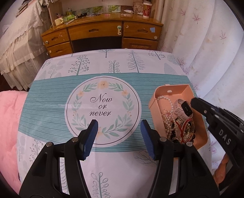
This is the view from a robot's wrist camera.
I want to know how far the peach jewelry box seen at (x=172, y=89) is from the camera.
Estimated at 23.1 cm.
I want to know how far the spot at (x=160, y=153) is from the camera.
Estimated at 6.2 cm.
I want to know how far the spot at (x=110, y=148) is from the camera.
Estimated at 18.2 cm.
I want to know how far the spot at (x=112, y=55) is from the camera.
Estimated at 35.9 cm.
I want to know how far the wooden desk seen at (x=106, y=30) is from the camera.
Estimated at 65.5 cm.
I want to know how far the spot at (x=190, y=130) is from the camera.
Estimated at 17.9 cm.
